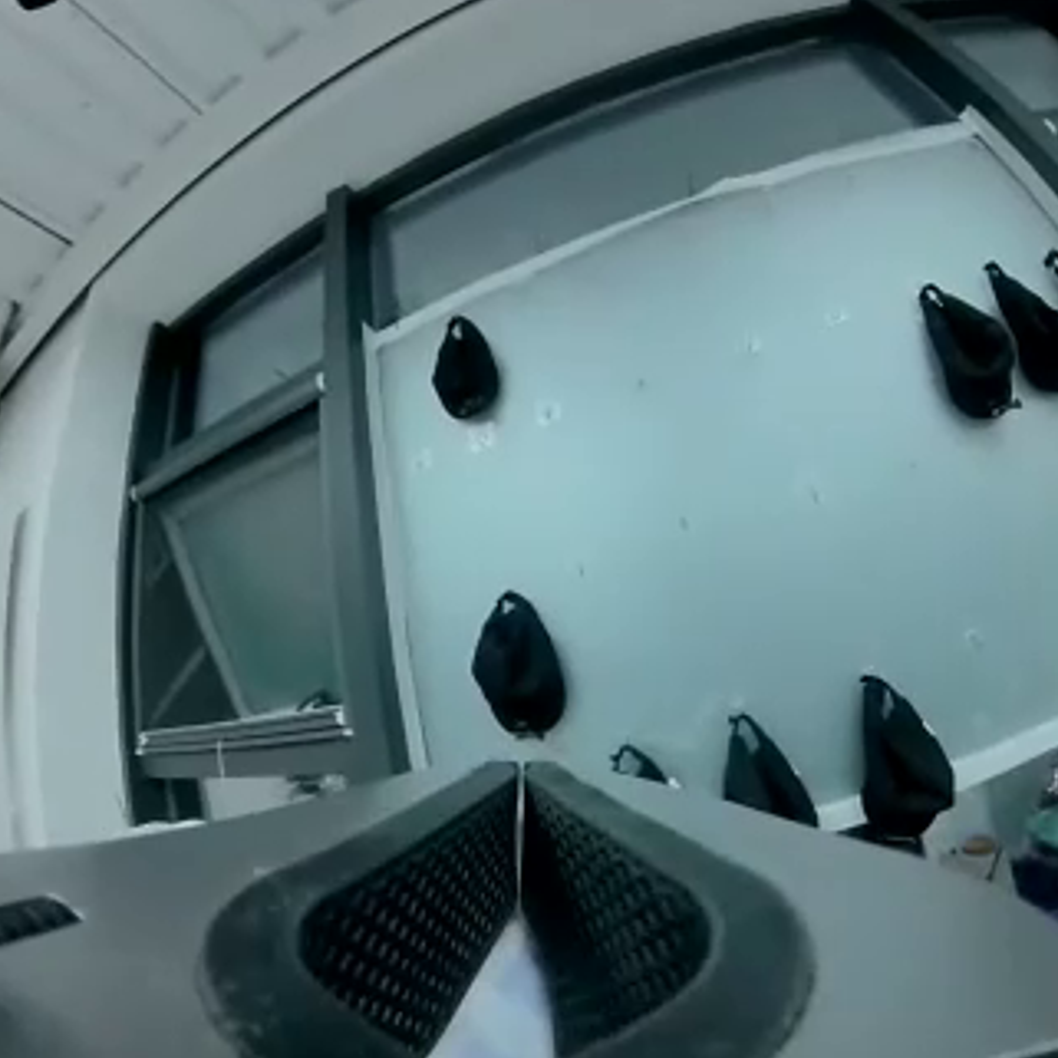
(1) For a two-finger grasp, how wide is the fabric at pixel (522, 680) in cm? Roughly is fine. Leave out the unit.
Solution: 14
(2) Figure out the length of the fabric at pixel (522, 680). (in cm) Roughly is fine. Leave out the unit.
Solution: 23
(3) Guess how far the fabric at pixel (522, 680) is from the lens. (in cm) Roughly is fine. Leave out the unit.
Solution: 80
